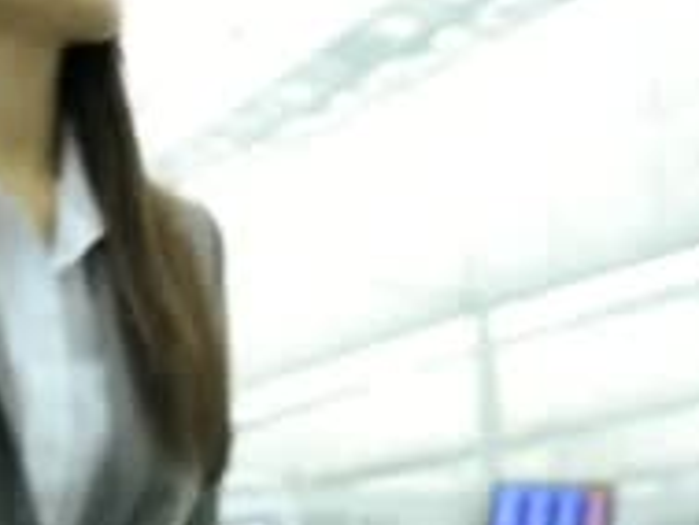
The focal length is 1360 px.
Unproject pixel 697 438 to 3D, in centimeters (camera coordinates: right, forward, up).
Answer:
(1242, 5133, -635)

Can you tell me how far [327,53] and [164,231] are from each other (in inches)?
905

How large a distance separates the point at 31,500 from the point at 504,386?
47.5 metres

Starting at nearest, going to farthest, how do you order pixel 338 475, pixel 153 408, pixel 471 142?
pixel 153 408, pixel 471 142, pixel 338 475

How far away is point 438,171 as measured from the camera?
3231 centimetres

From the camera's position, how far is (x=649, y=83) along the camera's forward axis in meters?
29.2

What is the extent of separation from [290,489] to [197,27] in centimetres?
2749

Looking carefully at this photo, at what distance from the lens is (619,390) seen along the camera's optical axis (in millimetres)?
47229

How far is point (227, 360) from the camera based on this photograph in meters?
1.48

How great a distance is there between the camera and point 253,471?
52.6 meters

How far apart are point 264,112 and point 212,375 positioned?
25.5 m

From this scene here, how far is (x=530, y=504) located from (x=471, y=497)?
6404 mm

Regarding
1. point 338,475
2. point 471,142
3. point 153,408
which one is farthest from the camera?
point 338,475

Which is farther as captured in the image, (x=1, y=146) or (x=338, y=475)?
(x=338, y=475)

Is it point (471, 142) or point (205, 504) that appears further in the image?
point (471, 142)

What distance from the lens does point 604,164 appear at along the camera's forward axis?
32053 mm

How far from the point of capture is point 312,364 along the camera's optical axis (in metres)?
43.9

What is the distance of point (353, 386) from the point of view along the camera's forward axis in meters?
47.3

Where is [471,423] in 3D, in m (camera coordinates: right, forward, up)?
(4.32, 50.59, -5.85)

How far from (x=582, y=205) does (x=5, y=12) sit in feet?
110

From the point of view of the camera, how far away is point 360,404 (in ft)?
166

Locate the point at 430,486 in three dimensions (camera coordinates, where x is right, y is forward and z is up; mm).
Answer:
(3140, 55769, -8994)
